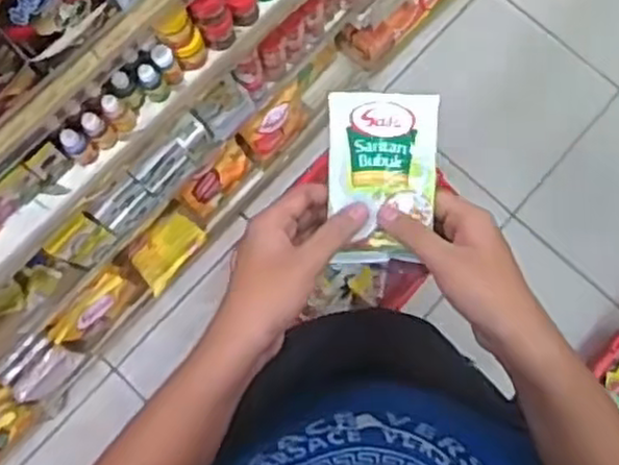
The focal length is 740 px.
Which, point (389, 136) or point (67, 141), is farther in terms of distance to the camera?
point (67, 141)

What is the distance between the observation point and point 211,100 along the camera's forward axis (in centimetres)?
116.2

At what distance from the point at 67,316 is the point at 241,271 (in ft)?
2.930

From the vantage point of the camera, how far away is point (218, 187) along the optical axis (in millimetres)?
1439

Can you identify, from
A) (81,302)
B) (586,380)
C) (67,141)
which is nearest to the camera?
(586,380)

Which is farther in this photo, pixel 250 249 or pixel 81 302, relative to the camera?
pixel 81 302

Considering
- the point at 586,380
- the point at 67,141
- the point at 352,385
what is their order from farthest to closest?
the point at 67,141 > the point at 352,385 > the point at 586,380

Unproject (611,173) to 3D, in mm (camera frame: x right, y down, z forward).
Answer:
(706, -139, 1679)

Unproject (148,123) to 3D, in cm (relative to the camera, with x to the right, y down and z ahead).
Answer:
(-21.5, -14.8, 99.3)

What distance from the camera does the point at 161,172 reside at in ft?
3.826

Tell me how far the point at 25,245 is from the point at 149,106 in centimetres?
23.2

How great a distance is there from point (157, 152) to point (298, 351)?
0.534m

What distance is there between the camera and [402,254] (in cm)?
52.3

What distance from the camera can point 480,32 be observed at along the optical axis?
1.777 m

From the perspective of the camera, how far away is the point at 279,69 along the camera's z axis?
124.2cm

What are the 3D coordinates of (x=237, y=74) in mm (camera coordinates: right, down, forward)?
(-114, -250, 1149)

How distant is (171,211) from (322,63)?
44.7 centimetres

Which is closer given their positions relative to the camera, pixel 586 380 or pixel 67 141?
pixel 586 380

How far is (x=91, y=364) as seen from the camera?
1657 mm

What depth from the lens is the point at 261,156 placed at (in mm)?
1517

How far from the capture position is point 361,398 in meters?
0.679

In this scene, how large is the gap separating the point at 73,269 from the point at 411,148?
79.3 centimetres

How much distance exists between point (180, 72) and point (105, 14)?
0.817 ft
